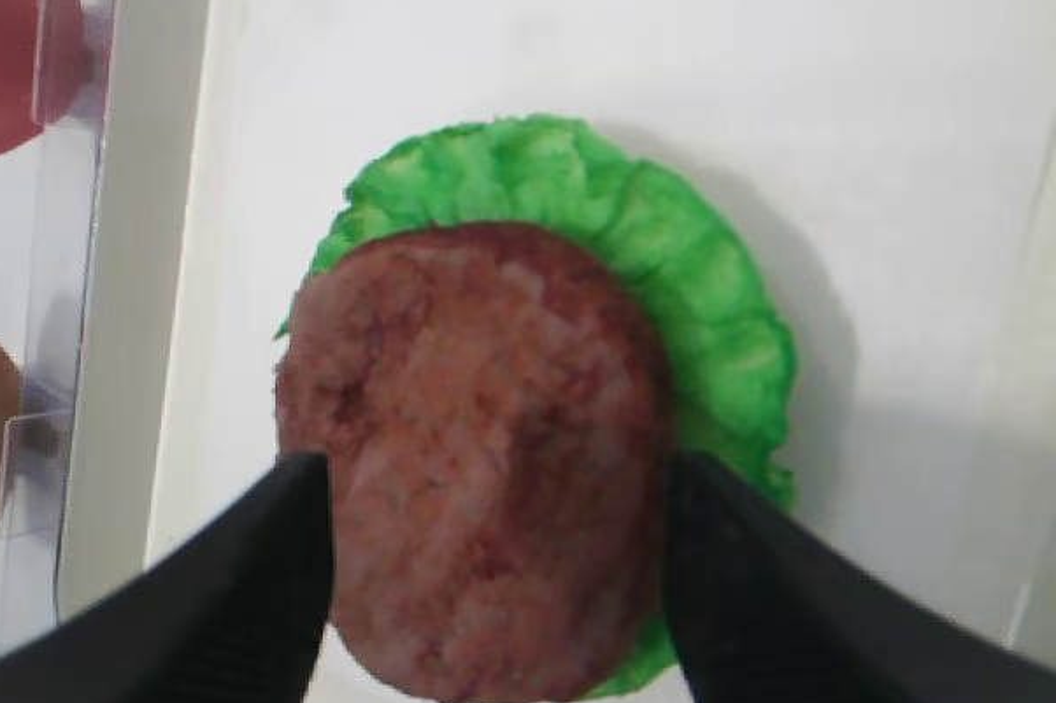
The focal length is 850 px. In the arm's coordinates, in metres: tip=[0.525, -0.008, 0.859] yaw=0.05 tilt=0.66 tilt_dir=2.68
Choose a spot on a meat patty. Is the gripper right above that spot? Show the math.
Meat patty: at (472, 369)
Spot straight below the gripper: (577, 474)
Error right in the picture ≈ -0.020 m
Error up in the picture ≈ 0.017 m
Picture right, in the arm's axes = (cos(yaw), sin(yaw)) = (cos(0.05), sin(0.05)) = (0.999, 0.050)
Picture up, in the arm's axes = (-sin(yaw), cos(yaw)) = (-0.050, 0.999)
Move = error right * picture right + error up * picture up = -0.020 * (0.999, 0.050) + 0.017 * (-0.050, 0.999) = (-0.021, 0.016) m
New position = tip + move = (0.525, -0.008) + (-0.021, 0.016) = (0.504, 0.008) m
Distance to move = sqrt((-0.021)^2 + 0.016^2) = 0.026 m
Lined up (within 0.02 m)? 0.026 >= 0.02, so no
